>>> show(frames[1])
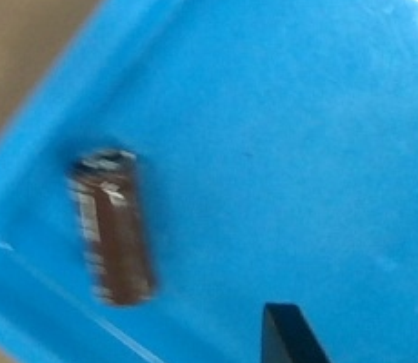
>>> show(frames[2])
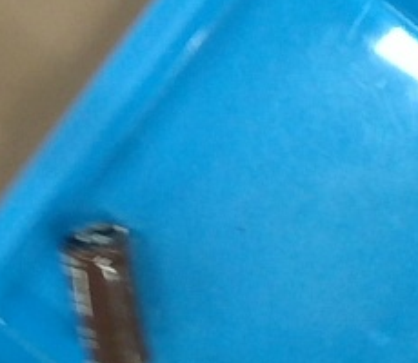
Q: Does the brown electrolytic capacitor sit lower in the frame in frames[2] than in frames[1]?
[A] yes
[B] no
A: A
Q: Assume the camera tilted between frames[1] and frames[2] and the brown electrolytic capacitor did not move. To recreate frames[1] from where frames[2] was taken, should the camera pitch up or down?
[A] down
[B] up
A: A
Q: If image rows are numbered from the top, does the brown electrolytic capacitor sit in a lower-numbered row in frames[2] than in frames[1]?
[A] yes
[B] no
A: B
